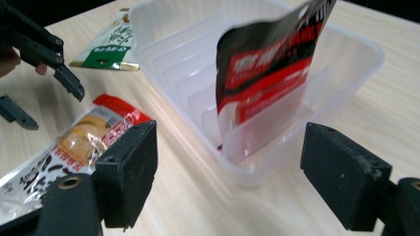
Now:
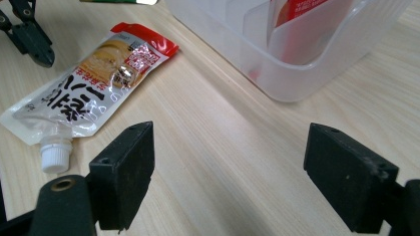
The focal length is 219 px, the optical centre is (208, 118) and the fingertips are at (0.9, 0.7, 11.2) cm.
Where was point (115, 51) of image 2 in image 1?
[93, 129]
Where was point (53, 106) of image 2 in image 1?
[29, 191]
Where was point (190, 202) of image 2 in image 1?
out of view
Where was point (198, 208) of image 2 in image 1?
out of view
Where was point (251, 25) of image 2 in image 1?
[208, 124]
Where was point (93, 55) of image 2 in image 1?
[72, 133]
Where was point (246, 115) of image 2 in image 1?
[209, 198]
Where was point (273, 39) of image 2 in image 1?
[225, 142]
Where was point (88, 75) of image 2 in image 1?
[66, 155]
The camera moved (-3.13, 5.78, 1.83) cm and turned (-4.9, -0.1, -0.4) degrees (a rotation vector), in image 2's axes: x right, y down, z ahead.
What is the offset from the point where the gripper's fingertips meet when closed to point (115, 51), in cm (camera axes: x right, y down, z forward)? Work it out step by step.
Match in image 1: (93, 129)
Lens distortion: small
Corrected for the turn = (93, 129) rotated by (4.9, 0.1, 0.4) degrees = (94, 109)
Parallax in y = 109 - 51 = 58 px
Pixels from centre = 109 - 118 = -9 px
Depth = (focal length * move down - pixels from centre * move ahead) / parallax = (219 * 5.78 - (-9) * 1.83) / 58 = (1265.82 - (-16.47)) / 58 = 1282.29 / 58 = 22.1 cm
Right of the camera = (x - centre x) * depth / focal length = (115 - 208) * 22.1 / 219 = -9.4 cm
Down from the camera = (y - centre y) * depth / focal length = (51 - 118) * 22.1 / 219 = -6.8 cm
Offset = (right, down, depth) - fingertips = (-9.4, -6.8, 22.1) - (0.9, 0.7, 11.2) = (-10.3, -7.5, 10.9) cm
Would closing now pinch that exact spot? no
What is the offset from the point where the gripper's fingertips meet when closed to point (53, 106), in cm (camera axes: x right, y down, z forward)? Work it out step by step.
Match in image 1: (29, 191)
Lens distortion: small
Corrected for the turn = (29, 191) rotated by (4.9, 0.1, 0.4) degrees = (33, 169)
Parallax in y = 169 - 106 = 63 px
Pixels from centre = 169 - 118 = 51 px
Depth = (focal length * move down - pixels from centre * move ahead) / parallax = (219 * 5.78 - 51 * 1.83) / 63 = (1265.82 - 93.33) / 63 = 1172.49 / 63 = 18.6 cm
Right of the camera ≈ -13.3 cm
Down from the camera ≈ -1.0 cm
Offset = (right, down, depth) - fingertips = (-13.3, -1.0, 18.6) - (0.9, 0.7, 11.2) = (-14.2, -1.7, 7.4) cm
Would closing now pinch that exact spot? no
